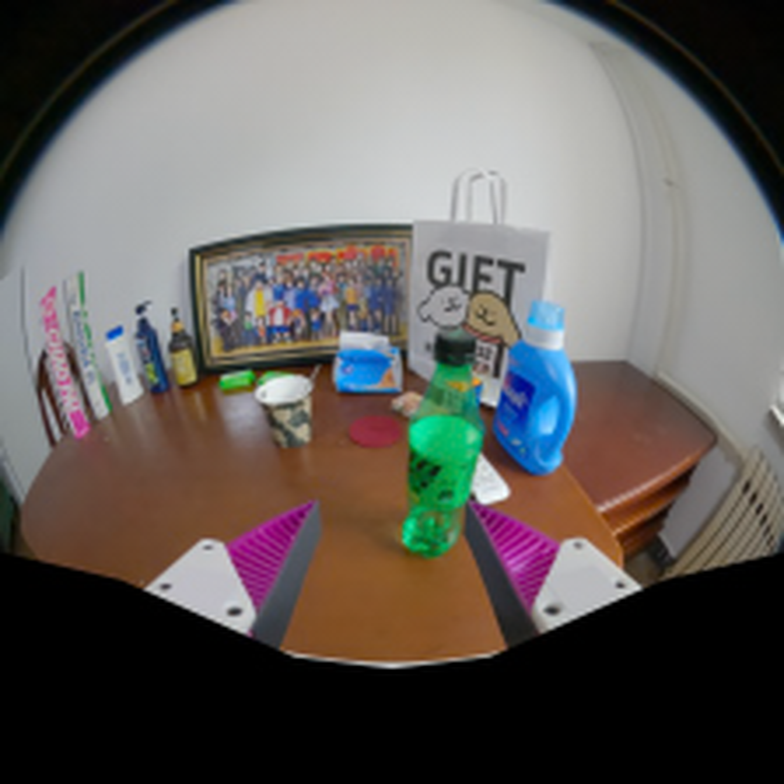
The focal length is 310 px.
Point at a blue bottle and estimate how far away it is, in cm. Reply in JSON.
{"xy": [533, 414], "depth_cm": 41.1}
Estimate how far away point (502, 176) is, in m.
0.426
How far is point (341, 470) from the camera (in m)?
0.441
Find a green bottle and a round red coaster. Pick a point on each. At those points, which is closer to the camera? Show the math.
Green bottle: at (446, 428), depth ≈ 22.6 cm
Round red coaster: at (369, 432), depth ≈ 52.5 cm
Comparison: 22.6 < 52.5
Closer to the camera: green bottle
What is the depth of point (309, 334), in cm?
75.3
